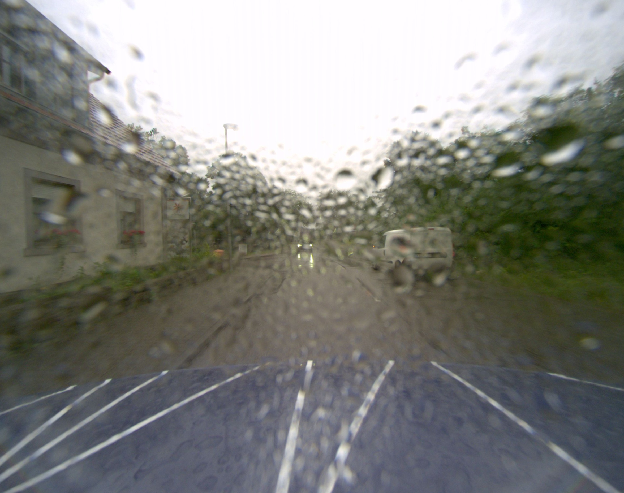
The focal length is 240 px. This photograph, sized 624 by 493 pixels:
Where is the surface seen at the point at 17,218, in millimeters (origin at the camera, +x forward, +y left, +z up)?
(4905, 6037, 580)

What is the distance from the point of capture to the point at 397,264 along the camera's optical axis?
8732 millimetres

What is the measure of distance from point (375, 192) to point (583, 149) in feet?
54.4

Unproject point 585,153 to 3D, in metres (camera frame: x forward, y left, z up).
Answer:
(6.31, -7.17, 2.43)

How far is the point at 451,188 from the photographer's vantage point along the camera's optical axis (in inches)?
683

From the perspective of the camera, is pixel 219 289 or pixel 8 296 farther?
pixel 219 289

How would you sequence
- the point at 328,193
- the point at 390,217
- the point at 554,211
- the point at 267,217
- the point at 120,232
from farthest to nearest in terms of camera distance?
the point at 328,193, the point at 267,217, the point at 390,217, the point at 120,232, the point at 554,211

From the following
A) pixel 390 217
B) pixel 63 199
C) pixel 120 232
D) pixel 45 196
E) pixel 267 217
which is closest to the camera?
pixel 45 196

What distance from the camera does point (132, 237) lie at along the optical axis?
7.94 meters

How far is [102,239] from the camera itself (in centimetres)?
691

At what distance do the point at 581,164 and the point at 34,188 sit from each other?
1251cm

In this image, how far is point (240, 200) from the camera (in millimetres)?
34331

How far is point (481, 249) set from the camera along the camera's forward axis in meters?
8.95

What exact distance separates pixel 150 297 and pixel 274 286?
3966 mm

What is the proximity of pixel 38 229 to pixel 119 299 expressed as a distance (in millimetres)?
3130

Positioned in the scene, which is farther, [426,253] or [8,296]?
[426,253]

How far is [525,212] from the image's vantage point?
7752 mm

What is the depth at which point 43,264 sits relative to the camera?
17.7 ft

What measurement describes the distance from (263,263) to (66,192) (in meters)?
11.8

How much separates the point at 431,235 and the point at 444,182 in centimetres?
1120

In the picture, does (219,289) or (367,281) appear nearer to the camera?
(219,289)

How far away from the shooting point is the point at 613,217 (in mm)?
6679

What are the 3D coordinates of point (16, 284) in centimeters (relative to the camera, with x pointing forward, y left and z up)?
(493, 604, -78)
